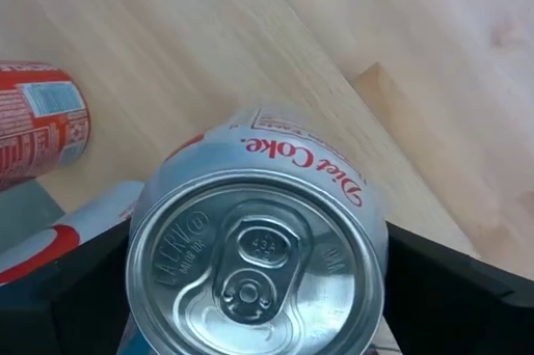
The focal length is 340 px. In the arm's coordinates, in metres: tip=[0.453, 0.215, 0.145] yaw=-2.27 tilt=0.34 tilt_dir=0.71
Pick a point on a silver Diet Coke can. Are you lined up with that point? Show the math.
Silver Diet Coke can: at (259, 264)
Spot straight below the gripper: (256, 236)
Gap right in the picture ≈ 0.008 m
Gap up in the picture ≈ 0.009 m, ignoring height (the point only appears below the landing spot because of the viewpoint)
Picture right, in the arm's axes = (cos(yaw), sin(yaw)) = (cos(-2.27), sin(-2.27)) = (-0.644, -0.765)
Picture up, in the arm's axes = (-sin(yaw), cos(yaw)) = (0.765, -0.644)
Move = gap right × picture right + gap up × picture up = 0.008 × (-0.644, -0.765) + 0.009 × (0.765, -0.644) = (0.002, -0.012) m
Target = tip + move = (0.453, 0.215) + (0.002, -0.012) = (0.455, 0.203) m
Length of the move = √(0.002² + (-0.012)²) = 0.012 m
Lined up (within 0.02 m)? 0.012 < 0.02, so yes
